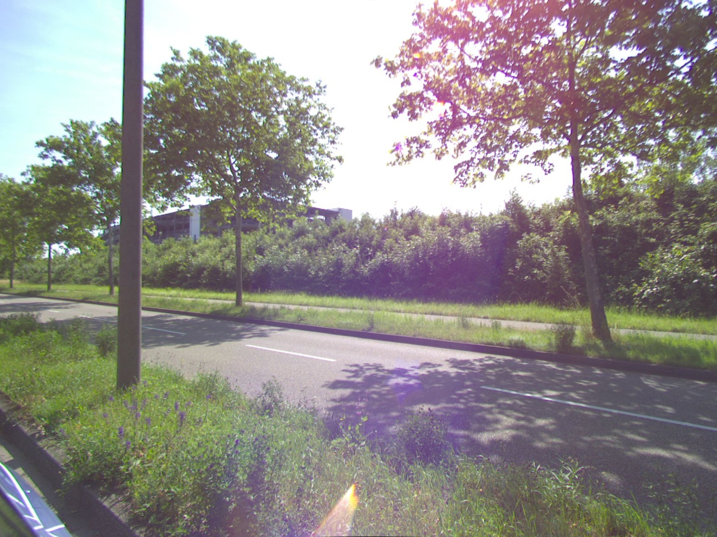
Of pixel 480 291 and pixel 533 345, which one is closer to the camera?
pixel 533 345

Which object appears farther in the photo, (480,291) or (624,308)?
(480,291)

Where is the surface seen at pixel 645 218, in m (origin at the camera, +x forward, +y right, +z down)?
(20.61, 13.55, -2.30)

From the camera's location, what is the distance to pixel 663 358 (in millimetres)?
7633

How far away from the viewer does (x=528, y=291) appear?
72.0 ft

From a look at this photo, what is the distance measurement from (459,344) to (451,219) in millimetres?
19500

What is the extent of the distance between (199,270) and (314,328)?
34258mm

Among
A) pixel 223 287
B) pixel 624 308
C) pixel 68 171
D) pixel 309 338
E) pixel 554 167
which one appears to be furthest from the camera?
pixel 223 287

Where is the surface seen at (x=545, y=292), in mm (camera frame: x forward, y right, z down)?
(21268, 9026, 1140)

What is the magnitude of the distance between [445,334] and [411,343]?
3.05ft

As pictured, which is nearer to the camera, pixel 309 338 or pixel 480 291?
pixel 309 338

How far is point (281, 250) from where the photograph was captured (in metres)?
41.8

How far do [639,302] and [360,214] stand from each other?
23958 mm

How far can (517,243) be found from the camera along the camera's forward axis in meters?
25.5

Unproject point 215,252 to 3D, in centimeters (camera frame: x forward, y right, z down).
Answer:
(4923, -1556, -170)

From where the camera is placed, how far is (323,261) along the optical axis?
3119 cm

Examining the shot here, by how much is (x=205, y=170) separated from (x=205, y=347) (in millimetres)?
13904

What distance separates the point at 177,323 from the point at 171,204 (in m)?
8.81

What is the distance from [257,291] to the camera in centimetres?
3529

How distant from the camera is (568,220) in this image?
73.9ft

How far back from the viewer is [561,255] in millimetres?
20501

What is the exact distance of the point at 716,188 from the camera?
2084 cm

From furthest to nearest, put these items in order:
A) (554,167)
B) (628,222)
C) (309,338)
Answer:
(628,222) → (554,167) → (309,338)
